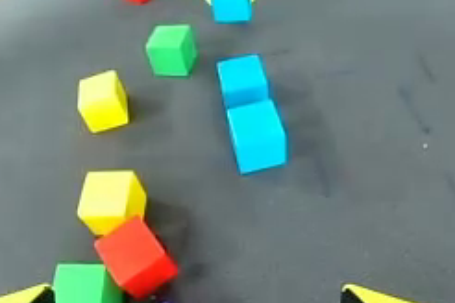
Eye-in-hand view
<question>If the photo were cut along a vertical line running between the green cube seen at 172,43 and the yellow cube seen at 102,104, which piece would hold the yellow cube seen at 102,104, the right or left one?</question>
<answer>Left.</answer>
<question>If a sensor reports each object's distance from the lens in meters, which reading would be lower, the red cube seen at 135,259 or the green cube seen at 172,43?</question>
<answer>The red cube.</answer>
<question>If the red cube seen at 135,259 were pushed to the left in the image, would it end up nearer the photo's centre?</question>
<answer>No.</answer>
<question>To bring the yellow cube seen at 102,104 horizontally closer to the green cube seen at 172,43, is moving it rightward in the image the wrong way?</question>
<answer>No.</answer>
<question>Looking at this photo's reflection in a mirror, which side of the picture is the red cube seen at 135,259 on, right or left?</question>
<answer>Right.</answer>
